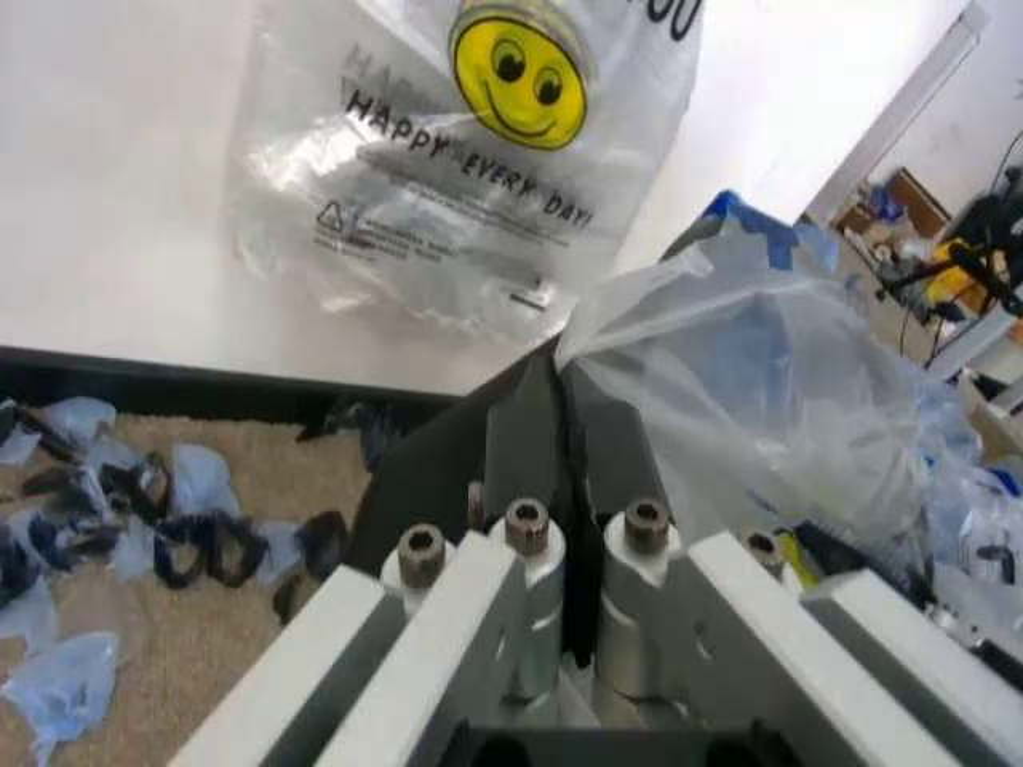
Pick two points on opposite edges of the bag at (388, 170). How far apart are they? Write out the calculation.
Real span ≈ 33.4 cm
Edges: (238, 170), (656, 170)
Span in pixels = 656 − 238 = 418 px
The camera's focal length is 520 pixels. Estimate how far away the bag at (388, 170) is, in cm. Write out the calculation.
Depth = focal length × real span / span in pixels = 520 × 33.4 / 418 = 41.6 cm
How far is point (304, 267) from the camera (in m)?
0.39
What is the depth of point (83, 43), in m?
0.31
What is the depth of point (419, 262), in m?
0.41
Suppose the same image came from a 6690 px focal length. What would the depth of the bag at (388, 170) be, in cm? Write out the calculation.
Depth = focal length × real span / span in pixels = 6690 × 33.4 / 418 = 534.6 cm
